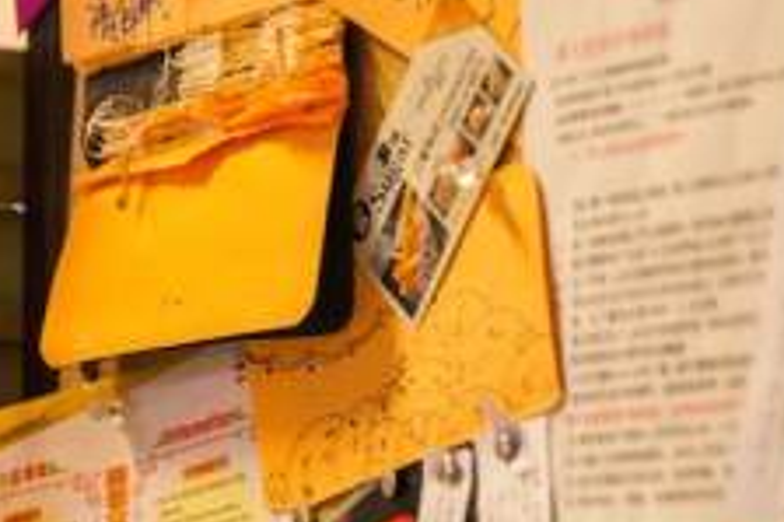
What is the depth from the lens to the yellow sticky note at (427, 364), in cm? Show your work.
Opposite edges: (250, 397), (553, 278)
Actual size parallel to the image plane ~ 10.6 cm
Size in pixels = sqrt((553 - 250)**2 + (397 - 278)**2) = 326 px
Focal length ~ 2780 px
Distance = focal length * actual size / size in pixels = 2780 * 10.6 / 326 = 90.4 cm
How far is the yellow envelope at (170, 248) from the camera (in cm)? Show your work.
Opposite edges: (44, 359), (336, 128)
Actual size parallel to the image plane ~ 13.3 cm
Size in pixels = sqrt((336 - 44)**2 + (359 - 128)**2) = 372 px
Distance = focal length * actual size / size in pixels = 2780 * 13.3 / 372 = 99.4 cm
